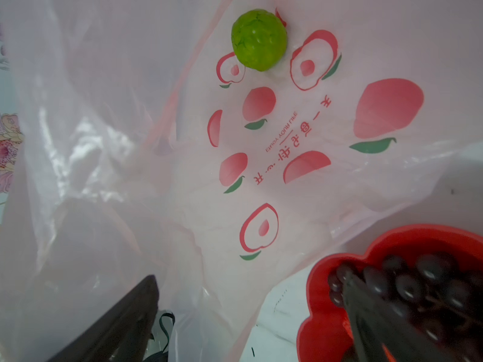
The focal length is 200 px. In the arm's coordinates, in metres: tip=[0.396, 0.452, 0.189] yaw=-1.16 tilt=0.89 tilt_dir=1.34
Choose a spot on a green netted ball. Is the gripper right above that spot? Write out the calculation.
Green netted ball: at (258, 39)
Where the gripper would land: (363, 227)
Gap right in the picture ≈ -0.092 m
Gap up in the picture ≈ 0.199 m
Picture right, in the arm's axes = (cos(yaw), sin(yaw)) = (cos(-1.16), sin(-1.16)) = (0.399, -0.917)
Picture up, in the arm's axes = (-sin(yaw), cos(yaw)) = (0.917, 0.399)
Move = gap right · picture right + gap up · picture up = -0.092 · (0.399, -0.917) + 0.199 · (0.917, 0.399) = (0.146, 0.164) m
Target = tip + move = (0.396, 0.452) + (0.146, 0.164) = (0.542, 0.616) m
Length of the move = √(0.146² + 0.164²) = 0.220 m
Lined up (within 0.02 m)? 0.220 ≥ 0.02, so no
